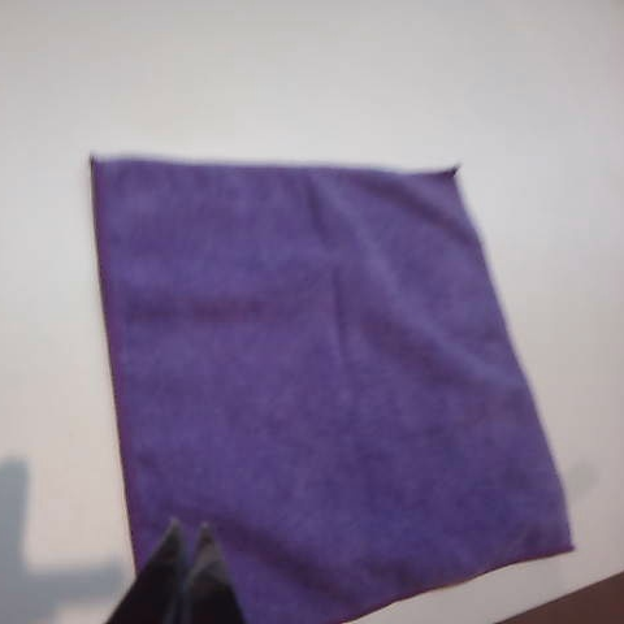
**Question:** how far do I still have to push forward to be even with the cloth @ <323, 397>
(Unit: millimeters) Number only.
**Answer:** 231

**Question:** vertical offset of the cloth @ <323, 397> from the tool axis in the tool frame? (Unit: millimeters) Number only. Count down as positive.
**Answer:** 144

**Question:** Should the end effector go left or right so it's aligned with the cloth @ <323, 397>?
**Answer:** right

